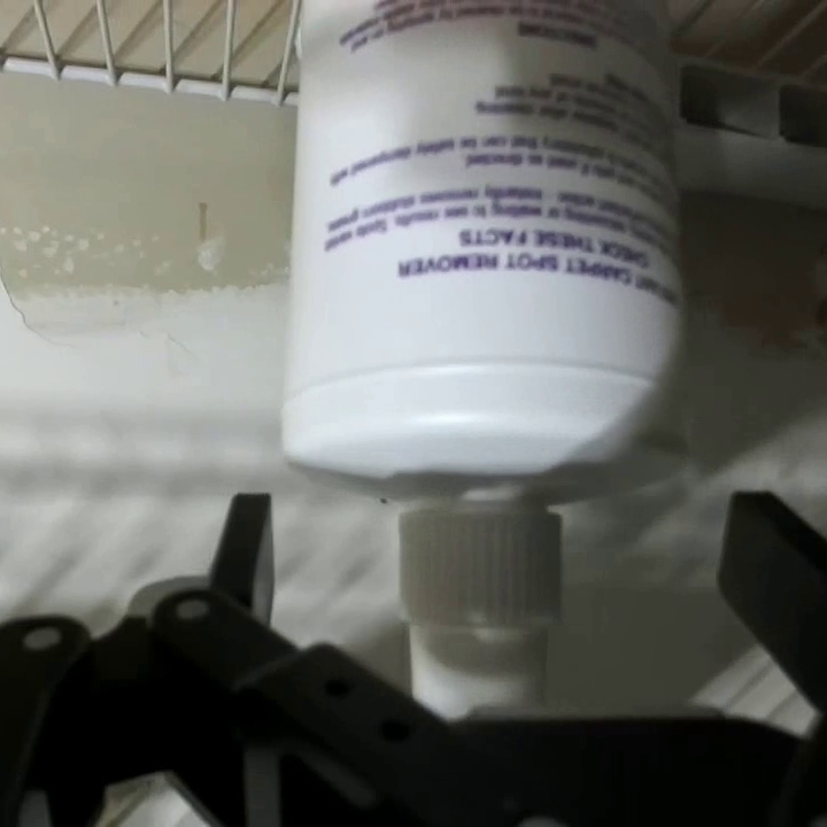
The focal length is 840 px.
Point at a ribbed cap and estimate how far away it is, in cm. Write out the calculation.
Position in the image: (479, 549)
Endpoints: (400, 565), (561, 565)
Size in the image = 561 - 400 = 161 px
Real size ≈ 3.0 cm
Distance from the camera = focal length * real size / size in the image = 840 * 3.0 / 161 = 15.7 cm
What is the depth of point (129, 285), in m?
0.404
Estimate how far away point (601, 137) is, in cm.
14.9
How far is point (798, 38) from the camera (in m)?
0.346
